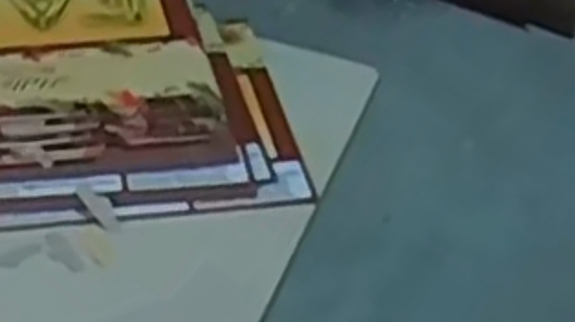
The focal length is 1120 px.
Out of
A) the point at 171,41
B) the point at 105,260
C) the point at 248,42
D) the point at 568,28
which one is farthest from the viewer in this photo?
the point at 568,28

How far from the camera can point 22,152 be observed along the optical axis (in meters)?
0.506

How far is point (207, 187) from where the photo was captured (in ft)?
1.727

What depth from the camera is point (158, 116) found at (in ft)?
1.711

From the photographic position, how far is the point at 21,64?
1.747 ft

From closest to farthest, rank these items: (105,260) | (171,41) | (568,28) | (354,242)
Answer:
(105,260) → (171,41) → (354,242) → (568,28)

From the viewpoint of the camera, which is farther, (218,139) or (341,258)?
(341,258)

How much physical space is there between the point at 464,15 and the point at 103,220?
182.3 cm

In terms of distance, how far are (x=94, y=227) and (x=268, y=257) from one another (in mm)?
85

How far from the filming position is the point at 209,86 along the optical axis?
0.531 meters

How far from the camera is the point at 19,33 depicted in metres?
0.555

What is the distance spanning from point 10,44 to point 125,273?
5.65 inches

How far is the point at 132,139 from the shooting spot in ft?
1.699

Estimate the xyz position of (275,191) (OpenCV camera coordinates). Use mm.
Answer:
(-6, 14, 535)

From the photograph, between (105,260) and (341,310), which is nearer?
(105,260)

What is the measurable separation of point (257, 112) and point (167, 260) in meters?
0.124

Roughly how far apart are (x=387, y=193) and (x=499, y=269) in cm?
22.5

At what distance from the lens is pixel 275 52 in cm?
62.7

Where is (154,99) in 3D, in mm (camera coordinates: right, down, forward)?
(-62, -29, 522)

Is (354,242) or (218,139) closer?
(218,139)

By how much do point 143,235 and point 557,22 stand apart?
1.852 metres

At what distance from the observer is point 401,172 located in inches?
66.39

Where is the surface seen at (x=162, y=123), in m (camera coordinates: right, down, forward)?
(-0.059, -0.018, 0.522)
